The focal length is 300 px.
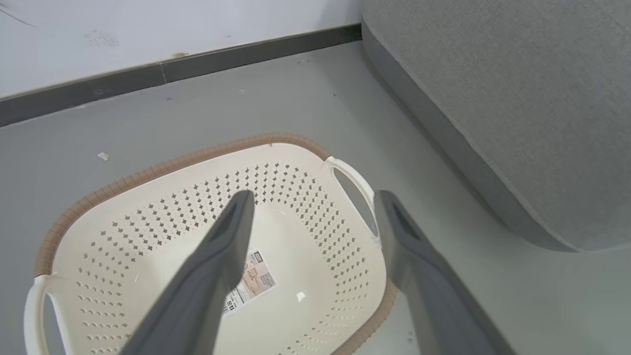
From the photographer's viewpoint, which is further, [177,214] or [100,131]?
[100,131]

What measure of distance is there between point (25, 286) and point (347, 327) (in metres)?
0.379

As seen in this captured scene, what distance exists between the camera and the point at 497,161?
432 mm

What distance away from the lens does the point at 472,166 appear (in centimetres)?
48.8

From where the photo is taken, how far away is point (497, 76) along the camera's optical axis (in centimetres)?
37.6

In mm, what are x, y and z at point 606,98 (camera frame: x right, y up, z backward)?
(304, 82, -297)

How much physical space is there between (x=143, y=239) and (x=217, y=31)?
13.45 inches

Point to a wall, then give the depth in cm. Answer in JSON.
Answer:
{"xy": [111, 4], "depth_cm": 37.3}

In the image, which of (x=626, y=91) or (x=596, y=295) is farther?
(x=596, y=295)

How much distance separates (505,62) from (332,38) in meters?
0.375

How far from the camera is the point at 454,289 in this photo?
0.061m

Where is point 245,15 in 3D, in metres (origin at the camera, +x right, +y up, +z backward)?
(-0.116, 0.269, -0.490)

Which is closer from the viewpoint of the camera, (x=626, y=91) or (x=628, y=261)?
(x=626, y=91)

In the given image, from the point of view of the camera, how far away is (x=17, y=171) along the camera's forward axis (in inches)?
16.17

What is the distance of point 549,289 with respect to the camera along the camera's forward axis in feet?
1.627

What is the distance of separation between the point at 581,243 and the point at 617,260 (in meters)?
0.279

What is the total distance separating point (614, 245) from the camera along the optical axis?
37.7cm

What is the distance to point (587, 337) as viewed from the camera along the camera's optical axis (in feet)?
1.548
